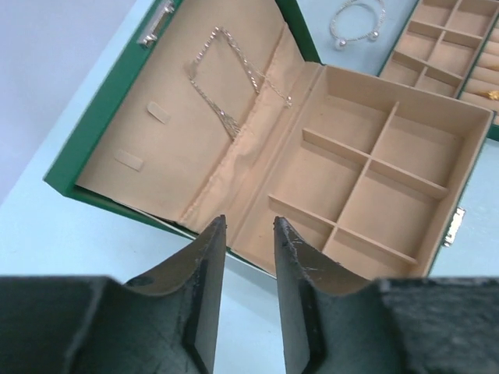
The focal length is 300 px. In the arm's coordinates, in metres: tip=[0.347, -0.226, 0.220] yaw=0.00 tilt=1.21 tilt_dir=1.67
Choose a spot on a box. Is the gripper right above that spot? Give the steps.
Box: pixel (92, 117)
Spot straight below the gripper: (297, 259)
Gap right in the picture: about -0.096 m
Gap up in the picture: about 0.071 m
Picture right, in the arm's axes = (cos(yaw), sin(yaw)) = (cos(0.00), sin(0.00)) = (1.000, 0.000)
Picture up, in the arm's axes = (-sin(yaw), cos(yaw)) = (0.000, 1.000)
Move = gap right * picture right + gap up * picture up = -0.096 * (1.000, 0.000) + 0.071 * (0.000, 1.000) = (-0.096, 0.071) m
Goal = tip + move = (0.347, -0.226) + (-0.096, 0.071) = (0.251, -0.155) m
Length of the move = sqrt((-0.096)^2 + 0.071^2) = 0.119 m
Lined up (within 0.02 m)? 0.119 >= 0.02, so no
